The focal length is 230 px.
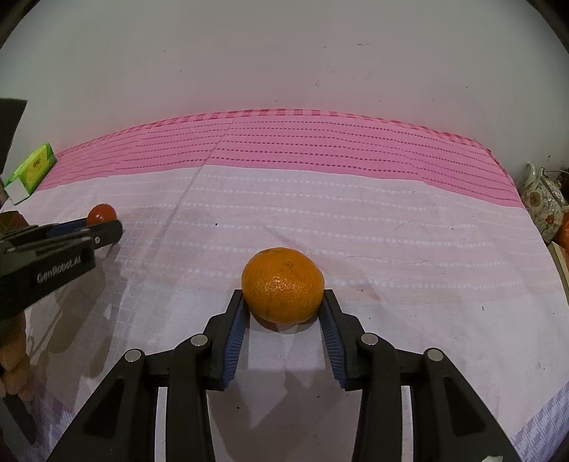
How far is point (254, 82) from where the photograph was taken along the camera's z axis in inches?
11.17

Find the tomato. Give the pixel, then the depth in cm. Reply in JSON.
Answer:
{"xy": [101, 213], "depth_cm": 14.6}

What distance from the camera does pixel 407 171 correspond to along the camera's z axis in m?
0.21

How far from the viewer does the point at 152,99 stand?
295 mm

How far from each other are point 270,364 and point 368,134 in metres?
0.28

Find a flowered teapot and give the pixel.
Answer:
(542, 206)

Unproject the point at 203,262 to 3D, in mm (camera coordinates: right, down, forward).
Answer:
(-54, 21, 143)

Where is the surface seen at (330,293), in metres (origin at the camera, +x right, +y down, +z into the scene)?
(0.024, 0.032, 0.114)

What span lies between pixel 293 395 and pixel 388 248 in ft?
0.38

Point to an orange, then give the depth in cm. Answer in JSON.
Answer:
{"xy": [283, 300], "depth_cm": 10.0}

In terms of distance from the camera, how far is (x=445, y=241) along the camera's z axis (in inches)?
6.05

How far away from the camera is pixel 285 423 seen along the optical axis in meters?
0.08

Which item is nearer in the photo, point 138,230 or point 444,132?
point 138,230

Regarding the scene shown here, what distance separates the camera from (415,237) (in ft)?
0.52

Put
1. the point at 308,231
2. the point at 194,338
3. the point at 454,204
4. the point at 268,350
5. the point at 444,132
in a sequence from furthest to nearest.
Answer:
the point at 444,132
the point at 454,204
the point at 308,231
the point at 268,350
the point at 194,338

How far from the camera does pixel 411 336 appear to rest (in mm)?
108

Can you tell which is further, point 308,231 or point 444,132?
point 444,132

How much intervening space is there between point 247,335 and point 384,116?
0.35 m

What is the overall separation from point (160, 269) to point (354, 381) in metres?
0.14

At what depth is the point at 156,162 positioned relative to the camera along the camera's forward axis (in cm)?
23.3
